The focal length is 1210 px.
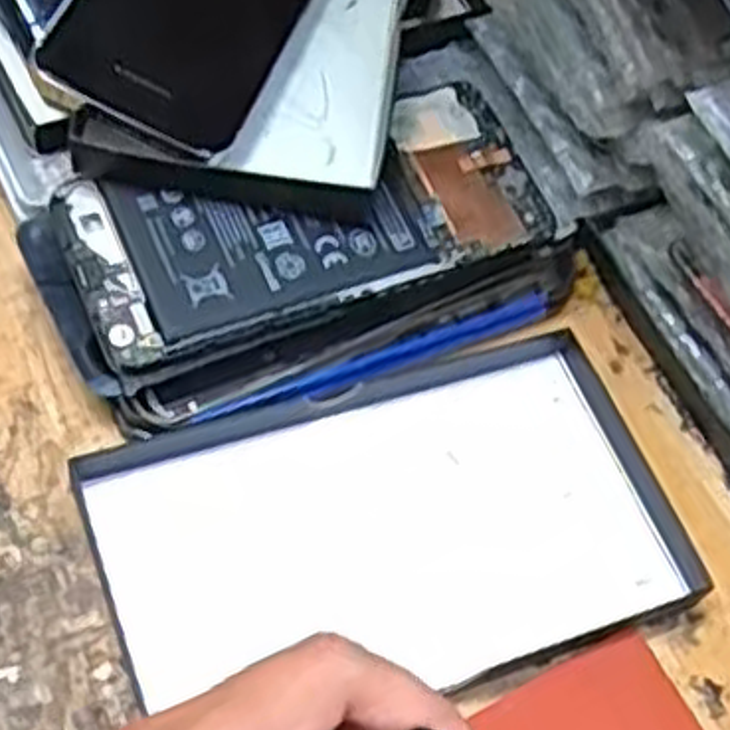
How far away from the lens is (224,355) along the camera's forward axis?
1.275 ft

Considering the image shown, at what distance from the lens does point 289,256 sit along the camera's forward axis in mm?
395

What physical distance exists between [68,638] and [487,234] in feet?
0.61

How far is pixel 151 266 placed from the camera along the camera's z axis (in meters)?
0.39

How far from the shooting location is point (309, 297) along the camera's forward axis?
39.4 cm

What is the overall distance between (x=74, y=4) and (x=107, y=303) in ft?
0.33

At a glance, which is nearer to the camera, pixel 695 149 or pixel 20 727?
pixel 20 727

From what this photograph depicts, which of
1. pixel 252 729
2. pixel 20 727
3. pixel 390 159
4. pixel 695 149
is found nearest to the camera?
pixel 252 729

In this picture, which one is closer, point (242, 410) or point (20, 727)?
point (20, 727)

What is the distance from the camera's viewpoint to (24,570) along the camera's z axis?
0.36 meters

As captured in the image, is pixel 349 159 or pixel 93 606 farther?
pixel 349 159

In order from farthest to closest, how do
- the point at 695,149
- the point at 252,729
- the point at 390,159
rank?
the point at 390,159
the point at 695,149
the point at 252,729

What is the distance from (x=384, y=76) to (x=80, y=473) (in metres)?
0.17

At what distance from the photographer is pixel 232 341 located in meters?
0.39

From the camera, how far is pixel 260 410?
39.5cm

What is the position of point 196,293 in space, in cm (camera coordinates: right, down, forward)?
(-5.3, -2.3, 38.3)

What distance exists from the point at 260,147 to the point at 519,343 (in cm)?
11.2

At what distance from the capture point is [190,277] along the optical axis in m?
0.39

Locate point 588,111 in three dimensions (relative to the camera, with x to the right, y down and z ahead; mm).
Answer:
(77, -88, 421)

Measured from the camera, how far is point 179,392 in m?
0.39

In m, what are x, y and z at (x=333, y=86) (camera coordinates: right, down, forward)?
(-0.011, -0.098, 0.423)

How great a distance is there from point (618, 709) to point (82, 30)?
27.1 cm
